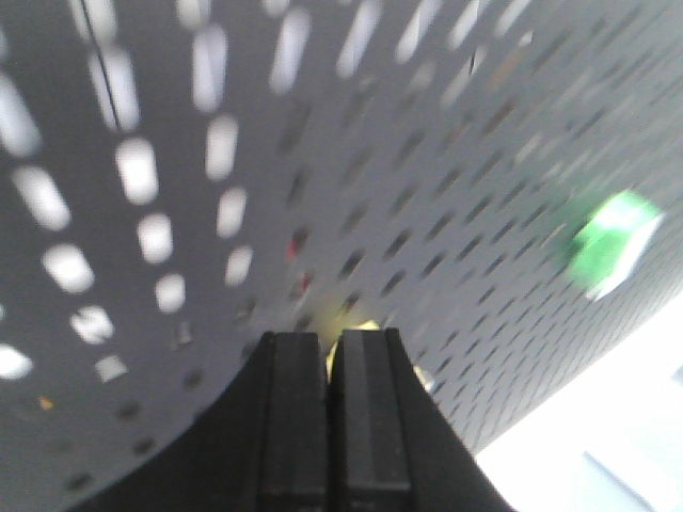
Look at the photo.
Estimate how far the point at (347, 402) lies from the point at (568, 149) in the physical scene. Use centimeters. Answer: 13.9 centimeters
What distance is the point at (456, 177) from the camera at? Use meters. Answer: 0.156 meters
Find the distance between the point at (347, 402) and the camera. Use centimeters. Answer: 8.5 centimeters
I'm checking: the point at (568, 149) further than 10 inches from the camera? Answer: no
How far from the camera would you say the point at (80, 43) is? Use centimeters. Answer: 8.5 centimeters
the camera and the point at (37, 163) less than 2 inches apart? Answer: no
